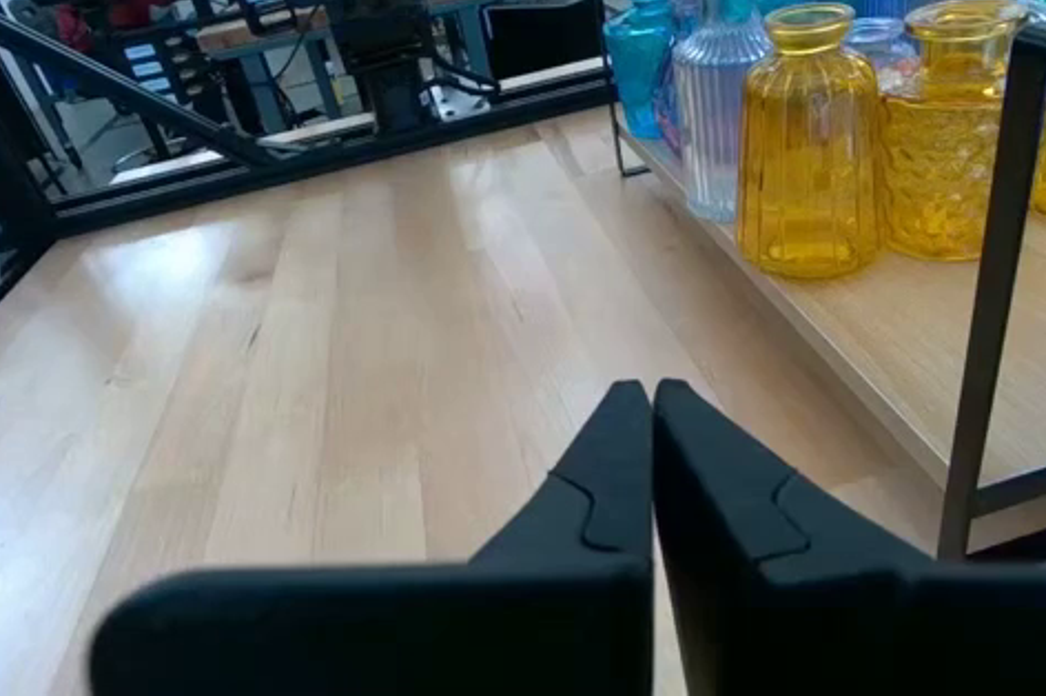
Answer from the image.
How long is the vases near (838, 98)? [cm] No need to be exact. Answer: 12 centimetres.
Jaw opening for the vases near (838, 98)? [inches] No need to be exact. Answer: 2 inches.
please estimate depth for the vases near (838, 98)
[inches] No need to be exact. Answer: 11 inches.
